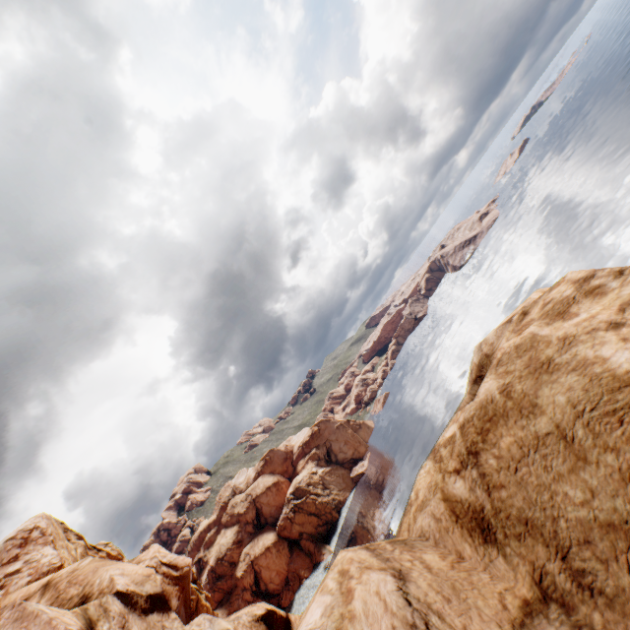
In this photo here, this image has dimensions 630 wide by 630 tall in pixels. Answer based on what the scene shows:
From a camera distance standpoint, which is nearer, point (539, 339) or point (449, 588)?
point (449, 588)

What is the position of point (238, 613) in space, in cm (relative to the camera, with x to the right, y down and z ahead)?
(-136, 531, 560)

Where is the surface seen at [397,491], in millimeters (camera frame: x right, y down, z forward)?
(18266, 39266, 70000)

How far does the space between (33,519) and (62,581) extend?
35.6m

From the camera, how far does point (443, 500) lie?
3506 millimetres

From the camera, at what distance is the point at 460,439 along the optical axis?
3.73 metres

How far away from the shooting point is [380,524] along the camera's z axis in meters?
68.0

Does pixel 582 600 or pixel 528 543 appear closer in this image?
pixel 582 600

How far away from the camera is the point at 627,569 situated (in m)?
1.81

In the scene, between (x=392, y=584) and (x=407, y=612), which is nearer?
(x=407, y=612)

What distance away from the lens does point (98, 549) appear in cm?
3503

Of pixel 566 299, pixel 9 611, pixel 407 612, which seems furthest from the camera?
pixel 9 611

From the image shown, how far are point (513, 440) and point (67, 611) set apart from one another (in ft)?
19.7

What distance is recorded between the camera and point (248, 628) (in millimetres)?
5098

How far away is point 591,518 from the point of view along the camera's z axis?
2.10 meters

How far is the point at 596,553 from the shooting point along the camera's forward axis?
2035 millimetres

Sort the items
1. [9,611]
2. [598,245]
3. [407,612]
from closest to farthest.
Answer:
1. [407,612]
2. [9,611]
3. [598,245]

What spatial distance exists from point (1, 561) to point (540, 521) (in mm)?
41939

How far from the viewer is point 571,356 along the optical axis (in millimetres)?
2693

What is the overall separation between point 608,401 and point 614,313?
2.50ft

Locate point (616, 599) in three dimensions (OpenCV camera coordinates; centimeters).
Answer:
(177, 167, 184)

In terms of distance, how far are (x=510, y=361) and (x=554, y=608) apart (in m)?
2.13

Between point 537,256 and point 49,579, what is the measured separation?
95.1 m
